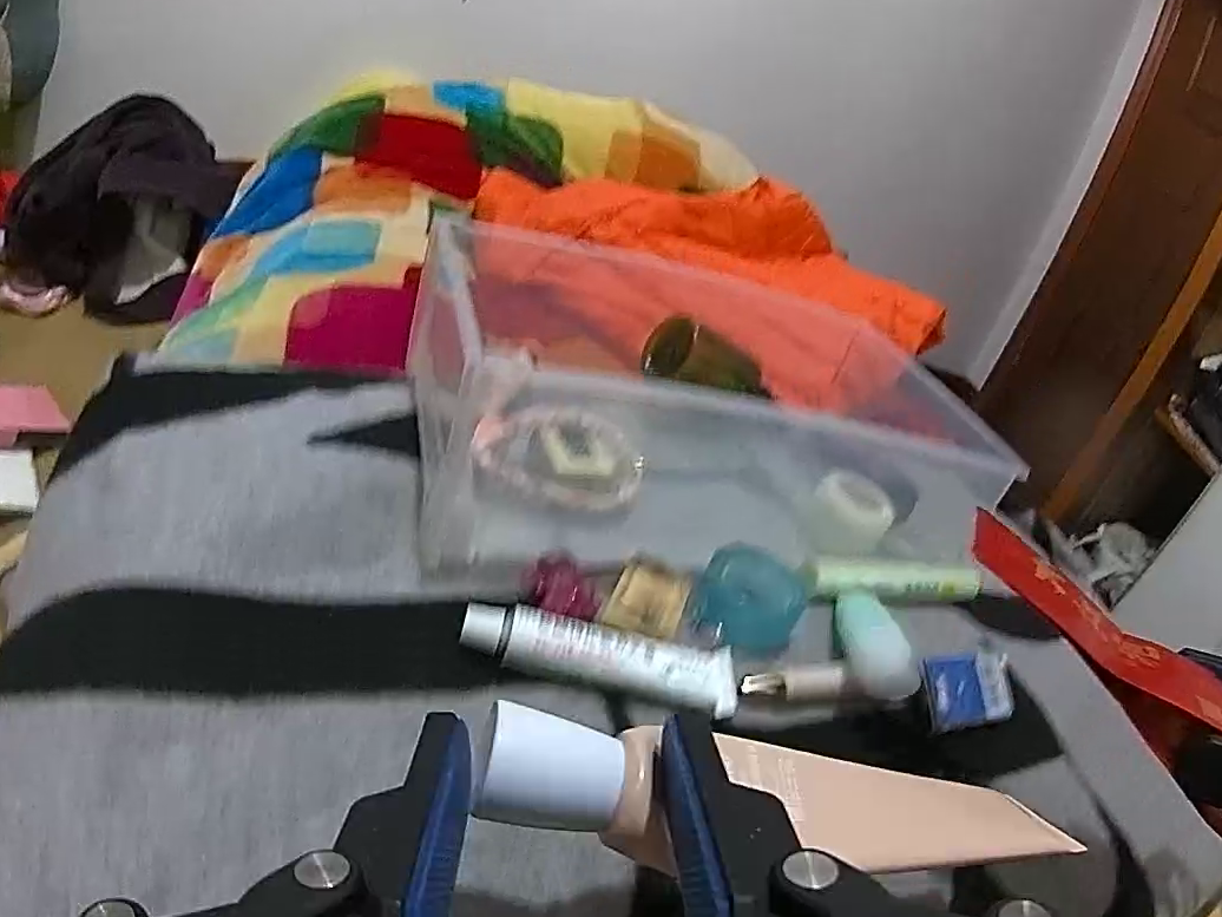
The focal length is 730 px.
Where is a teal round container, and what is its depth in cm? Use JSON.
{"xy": [750, 593], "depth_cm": 26.0}
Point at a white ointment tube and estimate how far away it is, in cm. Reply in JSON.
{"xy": [603, 649], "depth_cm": 21.0}
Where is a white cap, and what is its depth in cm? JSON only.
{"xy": [546, 765], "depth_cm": 11.2}
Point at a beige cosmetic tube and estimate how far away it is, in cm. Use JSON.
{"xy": [865, 810], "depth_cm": 13.1}
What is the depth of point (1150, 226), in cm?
153.5
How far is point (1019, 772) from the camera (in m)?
0.232
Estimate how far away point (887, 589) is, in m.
0.291
